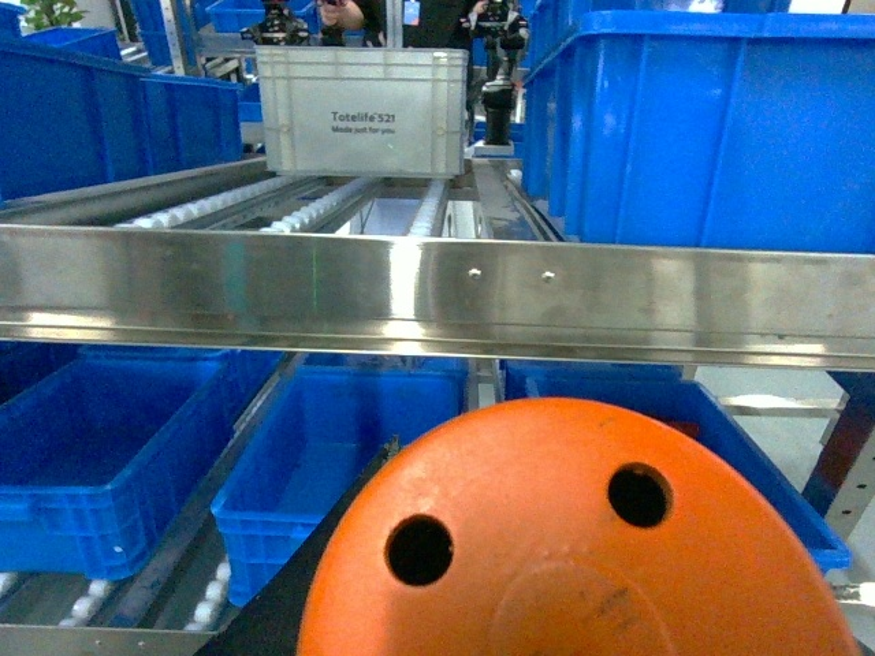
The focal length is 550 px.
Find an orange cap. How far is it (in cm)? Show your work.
Pixel: (574, 535)
Edges: (337, 526), (789, 526)
Size in pixels = 789 − 337 = 452 px
True size ≈ 5.9 cm
Distance from the camera = focal length × true size ÷ size in pixels = 550 × 5.9 ÷ 452 = 7.2 cm
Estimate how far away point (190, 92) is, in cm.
106.0
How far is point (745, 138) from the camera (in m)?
0.390
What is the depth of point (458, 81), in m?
1.005
